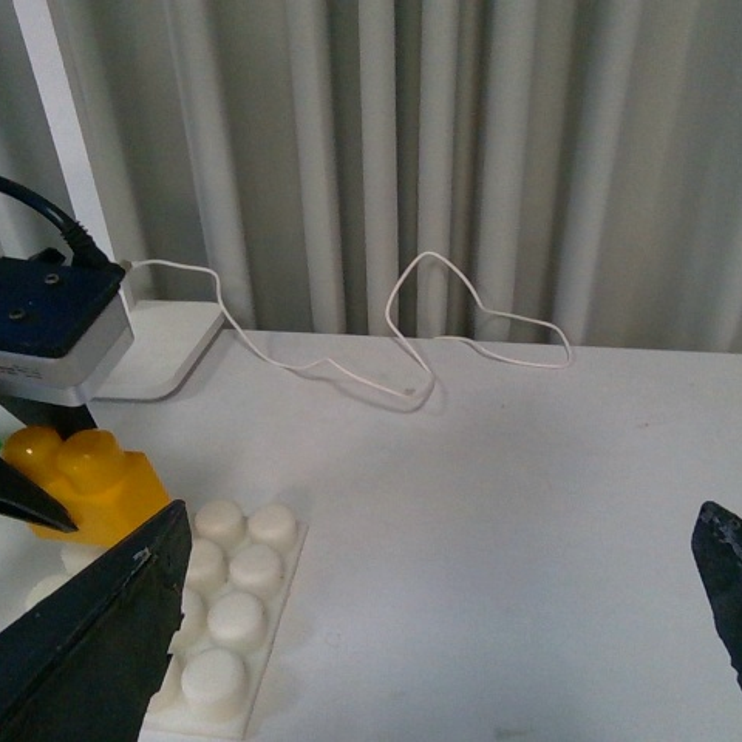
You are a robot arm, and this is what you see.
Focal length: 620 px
Find the depth of the yellow block. Measure in cm.
Answer:
26.9
The yellow block, left of the hand or right of it?
Answer:
left
